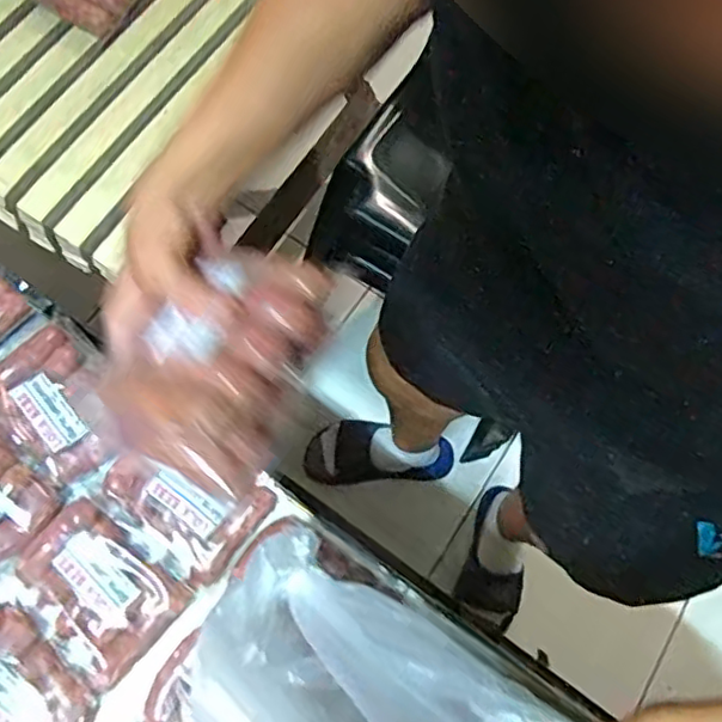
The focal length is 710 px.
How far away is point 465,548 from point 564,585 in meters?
0.18

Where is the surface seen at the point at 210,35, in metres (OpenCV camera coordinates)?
(-0.154, -0.334, 0.705)

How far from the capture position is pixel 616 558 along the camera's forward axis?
2.075 ft

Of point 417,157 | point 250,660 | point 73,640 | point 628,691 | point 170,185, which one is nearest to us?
point 170,185

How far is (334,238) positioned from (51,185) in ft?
1.26

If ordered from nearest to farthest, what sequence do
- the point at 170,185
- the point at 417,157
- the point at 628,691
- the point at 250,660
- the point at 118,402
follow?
1. the point at 118,402
2. the point at 170,185
3. the point at 250,660
4. the point at 417,157
5. the point at 628,691

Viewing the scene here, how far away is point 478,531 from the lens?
1249 millimetres

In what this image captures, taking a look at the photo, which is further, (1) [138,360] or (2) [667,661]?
(2) [667,661]

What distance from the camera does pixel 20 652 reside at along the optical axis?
57.0 centimetres

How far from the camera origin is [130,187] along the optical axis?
2.108 ft

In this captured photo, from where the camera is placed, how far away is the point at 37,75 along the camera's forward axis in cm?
67.5

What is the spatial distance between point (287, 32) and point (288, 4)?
0.058 ft

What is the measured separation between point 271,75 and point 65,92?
0.33 m

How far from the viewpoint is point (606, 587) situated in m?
0.69

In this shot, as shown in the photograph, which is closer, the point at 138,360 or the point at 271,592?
the point at 138,360

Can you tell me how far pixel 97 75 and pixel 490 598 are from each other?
95.7cm

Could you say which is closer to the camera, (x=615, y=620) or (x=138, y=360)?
(x=138, y=360)

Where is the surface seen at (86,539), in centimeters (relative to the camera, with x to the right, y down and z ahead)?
(-22.6, 14.6, 59.5)

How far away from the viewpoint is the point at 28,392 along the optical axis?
621 mm

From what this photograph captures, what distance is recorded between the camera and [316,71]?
1.477 feet

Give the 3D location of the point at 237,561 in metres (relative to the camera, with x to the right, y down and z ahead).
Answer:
(-0.104, 0.167, 0.610)

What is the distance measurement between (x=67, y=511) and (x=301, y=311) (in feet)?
1.03

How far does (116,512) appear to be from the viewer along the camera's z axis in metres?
0.61
